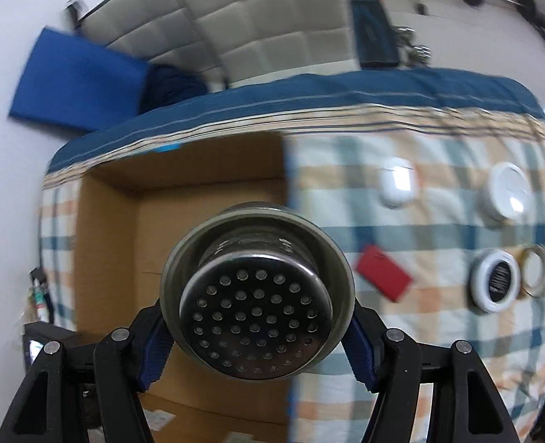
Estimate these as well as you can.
depth from camera for point [373, 94]
Roughly is fine. Answer: That's 28 cm.
How far does the camera sit from point [390, 43]? Roughly is fine. Answer: 92 cm, roughly.
Camera distance of point [289, 219]? Roughly is fine. Answer: Roughly 9 cm.
What's the z-distance of point [148, 345] from the camera? Roughly is fine. Answer: That's 7 cm.
Measure how far point [148, 345] and point [289, 219] are from each other. Roughly is fine. Answer: They're about 6 cm apart.
which is nearer, point [99, 120] or point [257, 209] Answer: Point [257, 209] is closest.
Estimate the distance between the camera and point [224, 176]. Roughly is fine. Answer: It's about 29 cm away.
